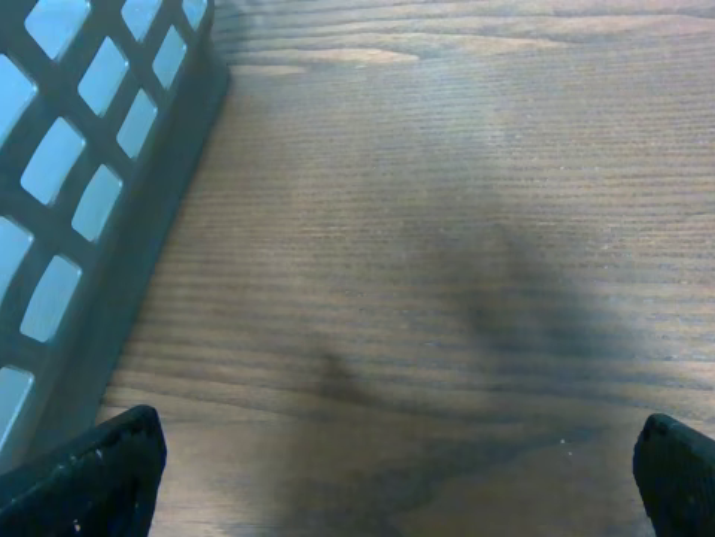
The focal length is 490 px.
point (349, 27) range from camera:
10.6in
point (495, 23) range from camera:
9.7in
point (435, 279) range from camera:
7.4in
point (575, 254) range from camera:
7.1in
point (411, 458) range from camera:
6.3in
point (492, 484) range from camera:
5.9in
